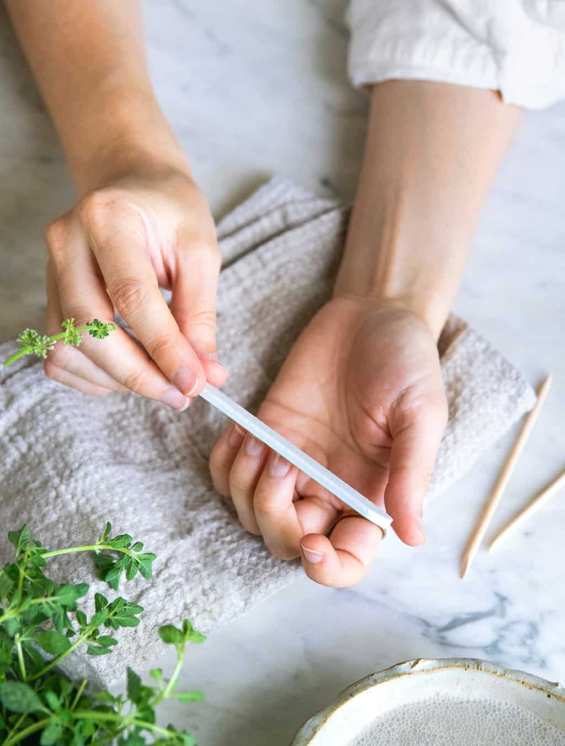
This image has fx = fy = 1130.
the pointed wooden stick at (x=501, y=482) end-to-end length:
11.6 centimeters
